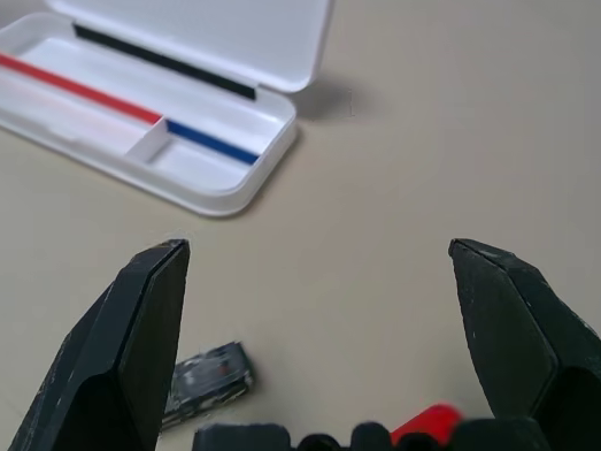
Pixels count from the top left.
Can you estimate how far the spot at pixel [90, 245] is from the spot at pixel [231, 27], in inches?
6.1 inches
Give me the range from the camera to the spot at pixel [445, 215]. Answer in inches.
9.3 inches
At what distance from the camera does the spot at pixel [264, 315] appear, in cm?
19.1 centimeters
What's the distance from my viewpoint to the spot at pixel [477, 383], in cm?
18.1 centimeters
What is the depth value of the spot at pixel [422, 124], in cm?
28.1 centimeters
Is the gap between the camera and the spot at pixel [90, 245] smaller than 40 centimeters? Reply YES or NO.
YES
